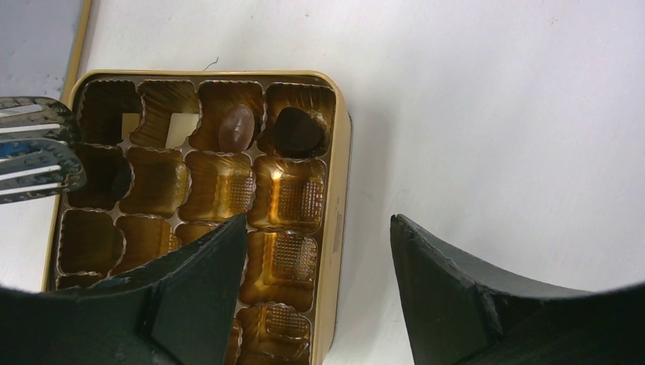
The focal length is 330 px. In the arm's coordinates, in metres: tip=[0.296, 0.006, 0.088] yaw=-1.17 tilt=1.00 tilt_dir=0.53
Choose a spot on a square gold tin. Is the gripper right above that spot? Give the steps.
Square gold tin: at (193, 184)
Spot straight below the gripper: (327, 220)
Gap right in the image ~ -0.086 m
Gap up in the image ~ 0.021 m
Image right, in the arm's axes = (cos(yaw), sin(yaw)) = (cos(-1.17), sin(-1.17)) = (0.390, -0.921)
Image up, in the arm's axes = (-sin(yaw), cos(yaw)) = (0.921, 0.390)
Move = gap right * image right + gap up * image up = -0.086 * (0.390, -0.921) + 0.021 * (0.921, 0.390) = (-0.014, 0.087) m
Goal = tip + move = (0.296, 0.006) + (-0.014, 0.087) = (0.282, 0.093) m
Length of the move = sqrt((-0.014)**2 + 0.087**2) = 0.088 m
Lined up (within 0.02 m)? 0.088 >= 0.02, so no
